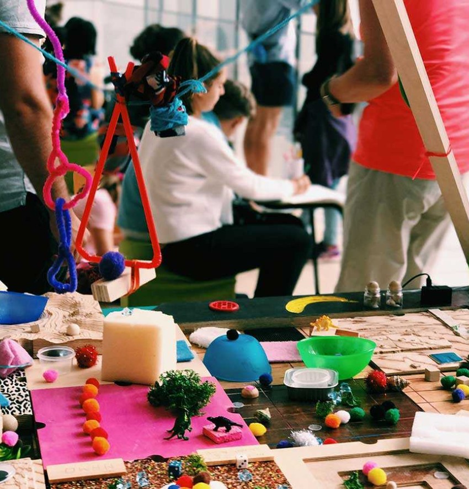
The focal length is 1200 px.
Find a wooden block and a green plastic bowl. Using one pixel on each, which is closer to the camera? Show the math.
Wooden block: pixel (85, 470), depth ≈ 150.2 cm
Green plastic bowl: pixel (337, 354), depth ≈ 185.1 cm
Depths: 150.2 < 185.1
Closer: wooden block
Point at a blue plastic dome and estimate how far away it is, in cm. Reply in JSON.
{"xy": [236, 358], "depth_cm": 179.4}
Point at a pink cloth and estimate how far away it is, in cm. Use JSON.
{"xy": [122, 425], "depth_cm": 162.5}
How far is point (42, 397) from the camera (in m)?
1.690
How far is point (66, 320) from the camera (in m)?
1.900
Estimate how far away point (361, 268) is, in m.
2.567
